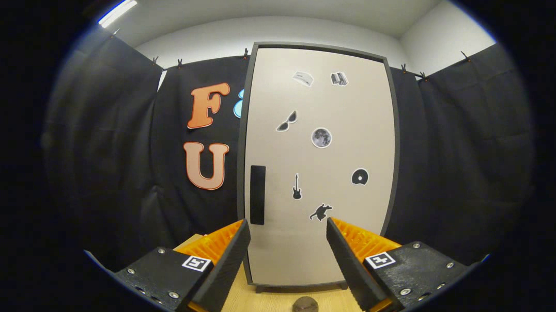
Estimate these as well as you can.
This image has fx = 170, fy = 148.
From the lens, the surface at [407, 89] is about 33.3 in away.
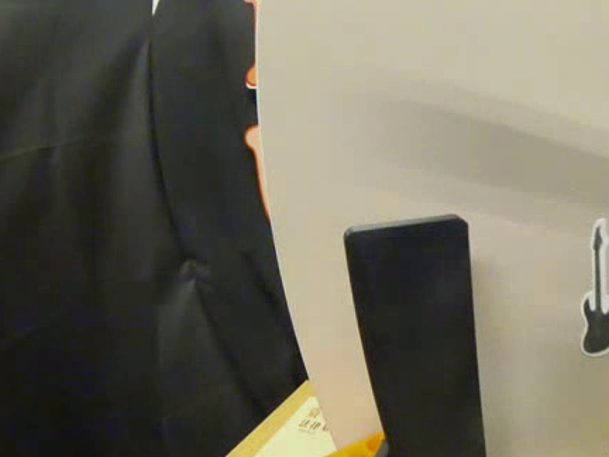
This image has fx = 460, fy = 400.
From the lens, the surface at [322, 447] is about 24.1 in away.
